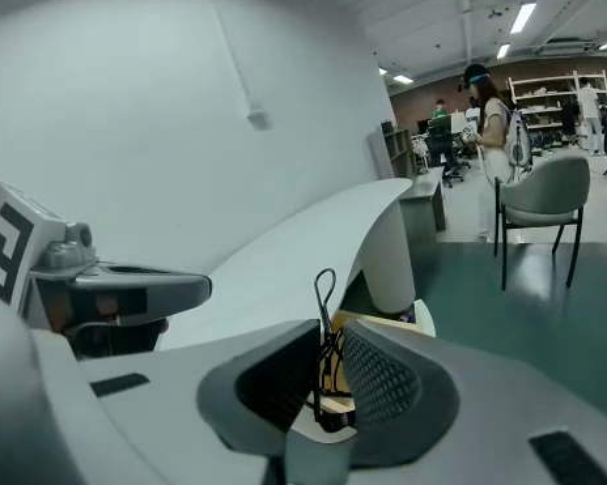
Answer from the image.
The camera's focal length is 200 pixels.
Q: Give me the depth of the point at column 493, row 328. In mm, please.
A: around 707 millimetres
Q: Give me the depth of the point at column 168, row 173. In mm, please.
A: around 665 millimetres
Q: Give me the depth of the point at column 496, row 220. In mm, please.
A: around 887 millimetres
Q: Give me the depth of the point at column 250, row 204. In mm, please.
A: around 903 millimetres
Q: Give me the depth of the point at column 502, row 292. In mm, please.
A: around 818 millimetres
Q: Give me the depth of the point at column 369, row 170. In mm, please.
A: around 1574 millimetres
